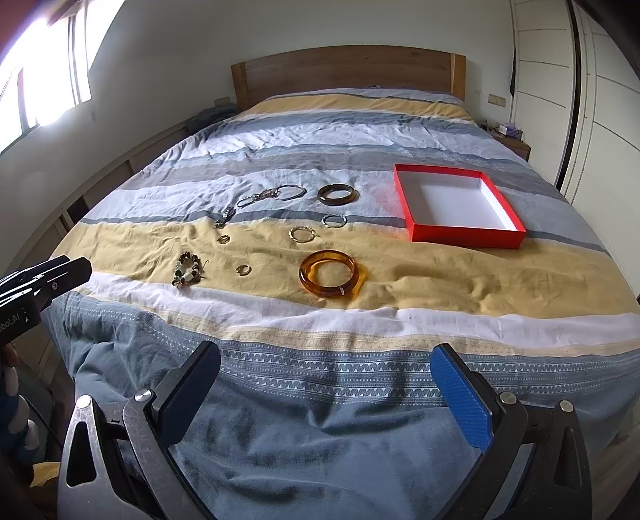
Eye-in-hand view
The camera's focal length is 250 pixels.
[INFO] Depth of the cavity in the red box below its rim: 4 centimeters
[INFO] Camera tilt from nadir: 47°
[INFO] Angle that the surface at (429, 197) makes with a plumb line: 87°
